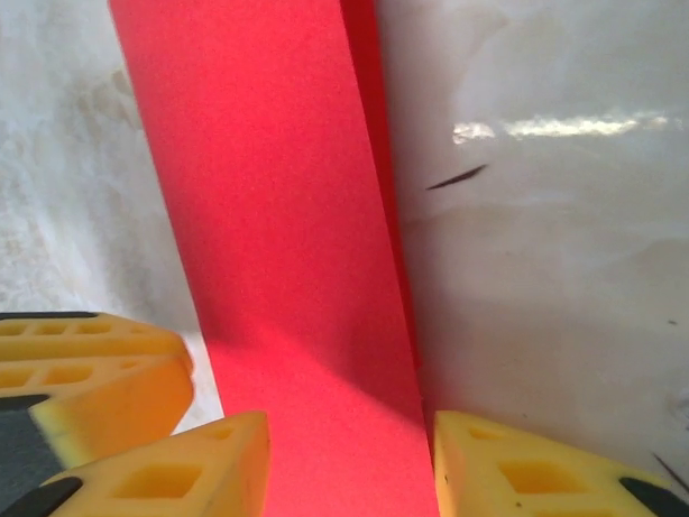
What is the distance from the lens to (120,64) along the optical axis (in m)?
0.147

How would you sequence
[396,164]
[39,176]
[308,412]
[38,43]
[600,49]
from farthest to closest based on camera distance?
[39,176] → [38,43] → [308,412] → [396,164] → [600,49]

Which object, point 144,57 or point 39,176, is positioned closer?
point 144,57

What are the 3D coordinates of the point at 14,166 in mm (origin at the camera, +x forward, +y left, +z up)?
(252, 189, 53)

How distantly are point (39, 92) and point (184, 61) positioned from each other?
12.3 cm

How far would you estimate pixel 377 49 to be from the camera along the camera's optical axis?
0.085 m

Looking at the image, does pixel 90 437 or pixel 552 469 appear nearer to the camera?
pixel 552 469

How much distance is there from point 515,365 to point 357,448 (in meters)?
0.054

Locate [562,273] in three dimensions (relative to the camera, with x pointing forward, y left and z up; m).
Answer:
(0.073, -0.037, -0.002)

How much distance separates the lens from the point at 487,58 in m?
0.072

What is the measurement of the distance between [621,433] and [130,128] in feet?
0.539

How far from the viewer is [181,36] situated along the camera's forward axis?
0.385ft

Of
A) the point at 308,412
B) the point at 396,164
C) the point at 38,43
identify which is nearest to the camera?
the point at 396,164

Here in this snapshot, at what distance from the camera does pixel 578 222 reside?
0.229 feet

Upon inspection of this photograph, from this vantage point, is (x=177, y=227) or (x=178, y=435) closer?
(x=178, y=435)

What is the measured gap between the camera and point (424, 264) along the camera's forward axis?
9.1 centimetres

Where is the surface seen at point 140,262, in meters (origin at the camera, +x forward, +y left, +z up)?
(0.178, 0.082, -0.002)

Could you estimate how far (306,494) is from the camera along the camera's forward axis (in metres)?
0.141

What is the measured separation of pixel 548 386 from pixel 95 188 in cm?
18.6

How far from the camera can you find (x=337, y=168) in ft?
0.312

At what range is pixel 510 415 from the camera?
8.7cm

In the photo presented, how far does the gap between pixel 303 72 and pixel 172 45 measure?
0.166 ft

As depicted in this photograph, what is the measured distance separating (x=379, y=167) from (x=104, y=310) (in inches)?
7.45
